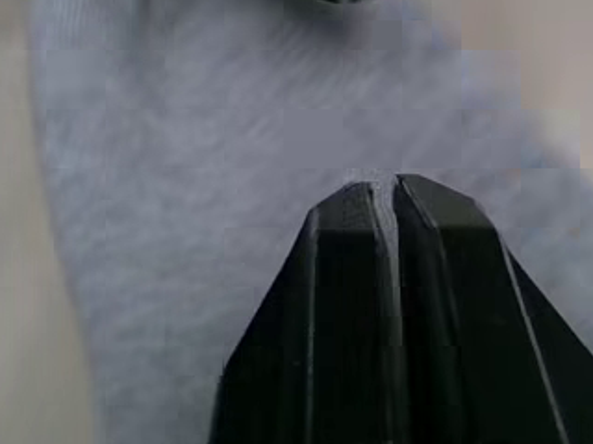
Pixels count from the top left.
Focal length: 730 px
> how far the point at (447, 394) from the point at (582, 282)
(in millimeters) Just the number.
37
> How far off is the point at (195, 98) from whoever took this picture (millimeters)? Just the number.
125
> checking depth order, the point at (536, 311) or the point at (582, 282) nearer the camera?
point at (536, 311)
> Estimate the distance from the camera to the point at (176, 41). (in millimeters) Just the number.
136
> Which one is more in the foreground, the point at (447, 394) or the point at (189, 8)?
point at (447, 394)
